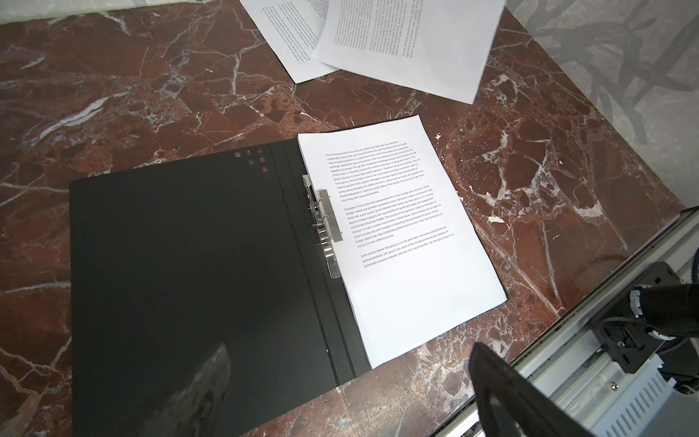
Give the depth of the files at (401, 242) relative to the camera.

Roughly 33.6 centimeters

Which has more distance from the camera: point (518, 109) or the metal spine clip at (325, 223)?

Point (518, 109)

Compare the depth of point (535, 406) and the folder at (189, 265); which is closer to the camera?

Point (535, 406)

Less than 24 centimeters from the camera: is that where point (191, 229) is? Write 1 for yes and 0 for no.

0

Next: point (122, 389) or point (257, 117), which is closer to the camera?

Point (122, 389)

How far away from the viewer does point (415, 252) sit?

Roughly 33.5 centimeters

